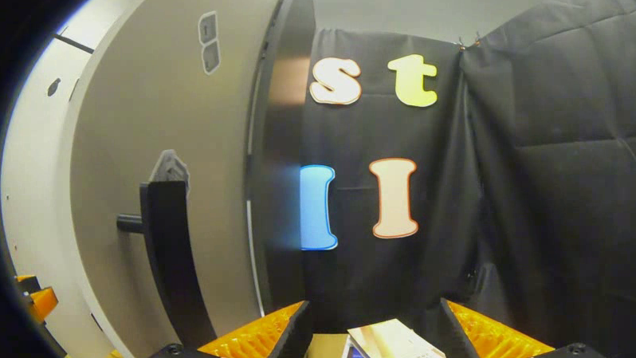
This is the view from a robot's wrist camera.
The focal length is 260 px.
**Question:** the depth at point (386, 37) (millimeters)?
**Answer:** 897 mm

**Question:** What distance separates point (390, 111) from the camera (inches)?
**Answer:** 32.4 in

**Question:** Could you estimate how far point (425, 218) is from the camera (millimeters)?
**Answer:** 775 mm

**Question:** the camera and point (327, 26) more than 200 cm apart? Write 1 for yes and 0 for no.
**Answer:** 0

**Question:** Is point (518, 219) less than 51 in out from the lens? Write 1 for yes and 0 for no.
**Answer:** 1

